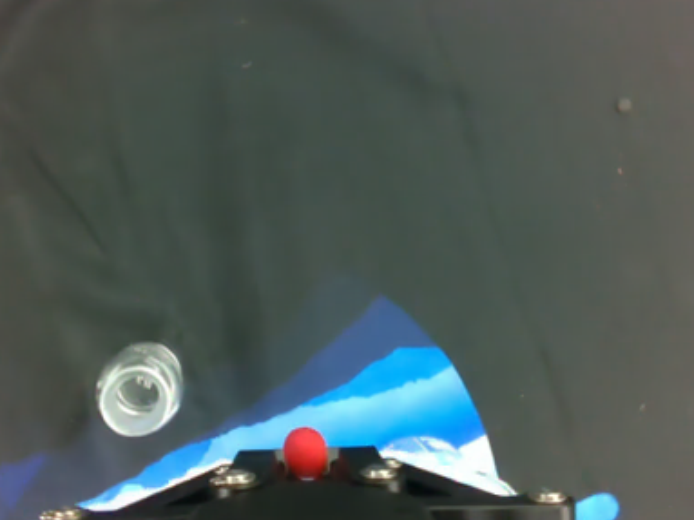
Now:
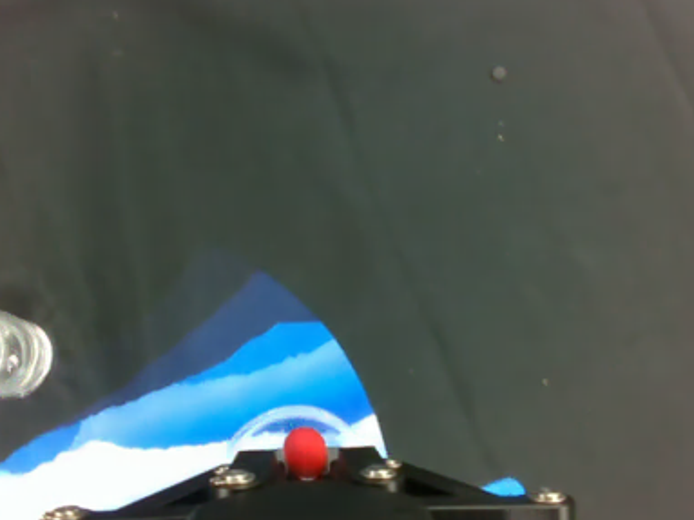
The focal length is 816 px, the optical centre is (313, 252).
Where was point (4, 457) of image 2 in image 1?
[136, 473]
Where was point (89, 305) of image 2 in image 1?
[217, 328]
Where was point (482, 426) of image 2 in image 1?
[582, 449]
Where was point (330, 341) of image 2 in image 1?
[448, 367]
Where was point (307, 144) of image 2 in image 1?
[432, 170]
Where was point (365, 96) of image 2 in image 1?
[491, 123]
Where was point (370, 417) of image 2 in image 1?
[481, 440]
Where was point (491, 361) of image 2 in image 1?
[594, 389]
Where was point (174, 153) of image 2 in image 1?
[301, 175]
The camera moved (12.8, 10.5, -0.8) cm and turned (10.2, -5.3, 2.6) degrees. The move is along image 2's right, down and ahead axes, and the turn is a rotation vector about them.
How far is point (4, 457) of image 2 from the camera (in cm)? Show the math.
Match in image 1: (136, 473)
Lens distortion: small
With the camera's turn undone = (136, 473) rotated by (-10.2, 5.3, -2.6) degrees = (219, 640)
Disparity in x = 219 − 4 = 215 px
Pixels from centre = 219 − 313 = -94 px
Depth = (focal length × move right − pixels from centre × move ahead) ÷ disparity = (816 × 12.8 − (-94) × (-0.8)) ÷ 215 = (10444.8 − 75.2) ÷ 215 = 10369.6 ÷ 215 = 48.2 cm
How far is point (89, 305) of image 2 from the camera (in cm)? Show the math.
Match in image 1: (217, 328)
Lens distortion: small
With the camera's turn undone = (217, 328) rotated by (-10.2, 5.3, -2.6) degrees = (298, 480)
Disparity in x = 298 − 89 = 209 px
Pixels from centre = 298 − 313 = -15 px
Depth = (focal length × move right − pixels from centre × move ahead) ÷ disparity = (816 × 12.8 − (-15) × (-0.8)) ÷ 209 = (10444.8 − 12) ÷ 209 = 10432.8 ÷ 209 = 49.9 cm
